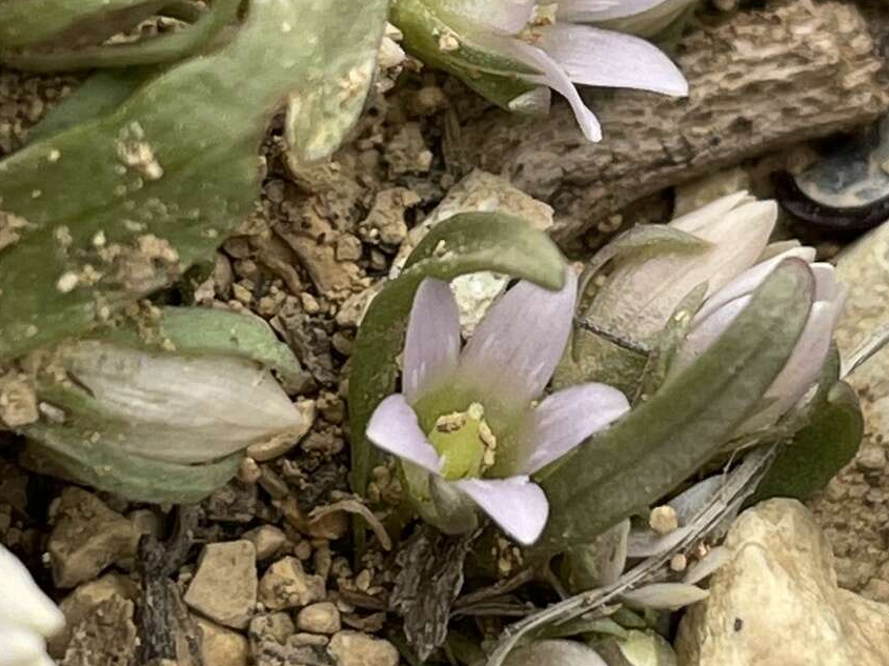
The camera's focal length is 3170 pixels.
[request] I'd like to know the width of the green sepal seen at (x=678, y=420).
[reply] 0.004 meters
